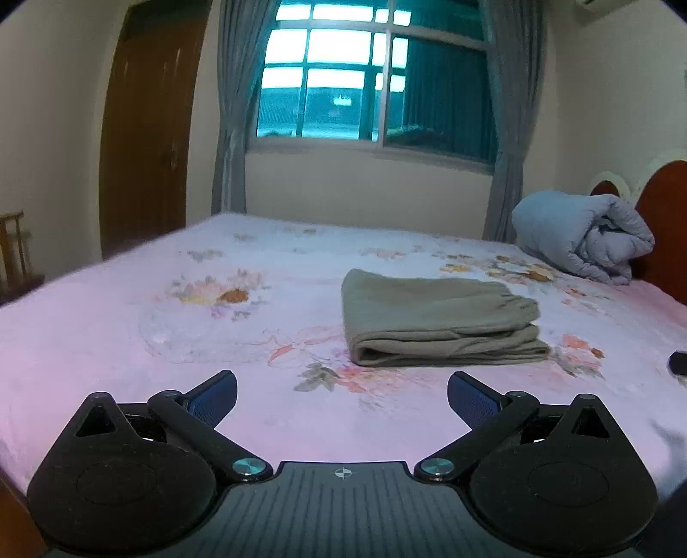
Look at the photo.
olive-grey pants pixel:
(438, 320)
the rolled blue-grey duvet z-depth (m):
0.90
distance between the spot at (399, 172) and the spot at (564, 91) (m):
1.38
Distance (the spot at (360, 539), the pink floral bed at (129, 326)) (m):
0.47
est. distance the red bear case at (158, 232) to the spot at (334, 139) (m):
not in this picture
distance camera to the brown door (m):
1.68
